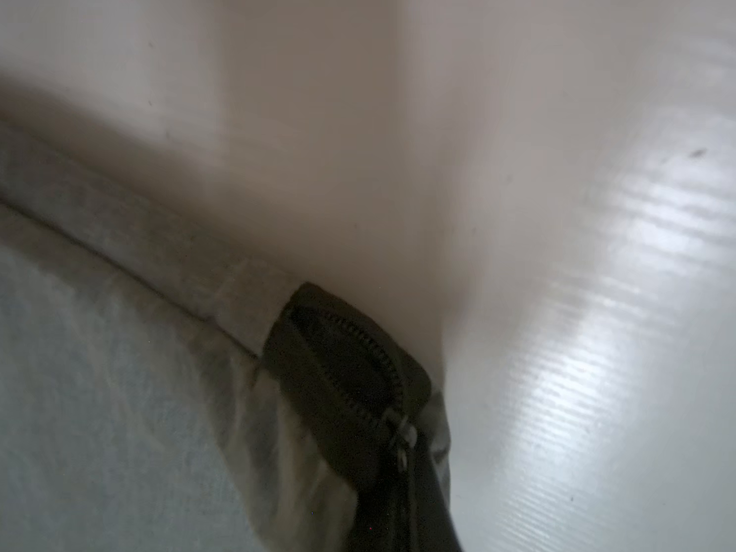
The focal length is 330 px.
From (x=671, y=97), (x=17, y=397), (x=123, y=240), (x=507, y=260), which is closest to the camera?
(x=671, y=97)

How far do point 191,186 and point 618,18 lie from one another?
131mm

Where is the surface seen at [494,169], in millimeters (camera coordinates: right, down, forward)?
(35, -27, 88)

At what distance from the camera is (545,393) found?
0.336ft

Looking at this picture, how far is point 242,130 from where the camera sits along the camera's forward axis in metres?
0.110

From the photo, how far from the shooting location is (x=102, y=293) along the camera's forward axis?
118 millimetres

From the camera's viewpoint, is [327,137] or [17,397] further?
[17,397]

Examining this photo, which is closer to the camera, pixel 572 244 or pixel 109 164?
pixel 572 244

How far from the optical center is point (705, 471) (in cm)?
9.3

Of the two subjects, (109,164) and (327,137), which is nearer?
(327,137)

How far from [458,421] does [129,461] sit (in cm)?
13.2

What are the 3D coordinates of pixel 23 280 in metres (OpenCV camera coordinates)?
(-0.124, 0.001, 0.128)

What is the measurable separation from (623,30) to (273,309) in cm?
10.9

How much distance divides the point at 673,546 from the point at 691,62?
0.136 m

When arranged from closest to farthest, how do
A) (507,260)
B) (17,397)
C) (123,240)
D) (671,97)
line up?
(671,97) → (507,260) → (123,240) → (17,397)

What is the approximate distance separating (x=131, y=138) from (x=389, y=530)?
13.9cm

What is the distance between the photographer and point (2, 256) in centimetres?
12.9

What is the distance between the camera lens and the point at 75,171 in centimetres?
12.4

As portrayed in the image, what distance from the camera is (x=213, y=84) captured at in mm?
108

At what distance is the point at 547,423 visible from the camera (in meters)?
0.106

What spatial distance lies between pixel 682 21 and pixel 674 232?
4.2cm

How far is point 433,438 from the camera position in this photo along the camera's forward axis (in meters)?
0.109

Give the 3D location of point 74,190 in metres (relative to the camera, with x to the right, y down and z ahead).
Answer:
(-0.101, -0.028, 0.121)
